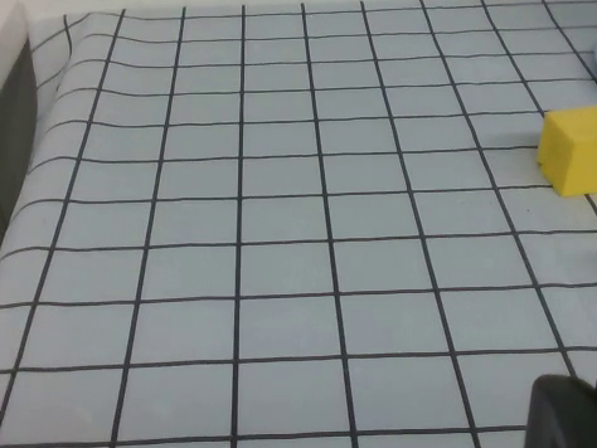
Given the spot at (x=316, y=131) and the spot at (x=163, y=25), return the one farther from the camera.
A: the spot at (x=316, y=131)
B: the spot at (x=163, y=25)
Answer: B
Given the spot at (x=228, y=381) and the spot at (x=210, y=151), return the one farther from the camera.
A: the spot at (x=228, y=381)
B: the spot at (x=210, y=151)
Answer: B
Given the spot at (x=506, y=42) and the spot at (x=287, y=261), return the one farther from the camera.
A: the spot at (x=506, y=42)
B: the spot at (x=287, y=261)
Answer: A
